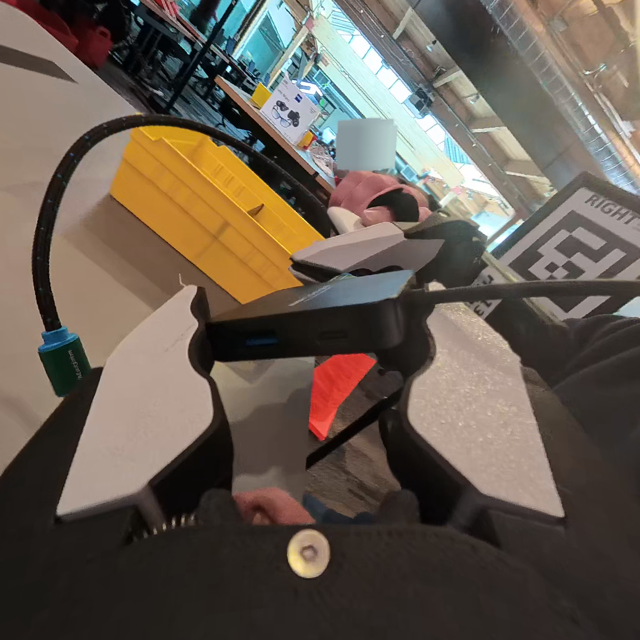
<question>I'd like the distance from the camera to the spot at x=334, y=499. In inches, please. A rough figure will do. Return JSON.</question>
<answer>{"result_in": 55}</answer>
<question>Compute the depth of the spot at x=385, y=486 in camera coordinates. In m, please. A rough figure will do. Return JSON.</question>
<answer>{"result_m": 1.73}</answer>
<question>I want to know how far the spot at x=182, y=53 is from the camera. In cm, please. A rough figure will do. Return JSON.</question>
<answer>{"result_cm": 377}</answer>
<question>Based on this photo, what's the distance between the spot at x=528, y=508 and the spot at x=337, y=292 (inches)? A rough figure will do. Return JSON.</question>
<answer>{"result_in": 3}</answer>
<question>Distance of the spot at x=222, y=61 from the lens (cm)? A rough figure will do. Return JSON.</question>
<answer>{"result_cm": 470}</answer>
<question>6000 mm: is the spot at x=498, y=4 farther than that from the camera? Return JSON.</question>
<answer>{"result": false}</answer>
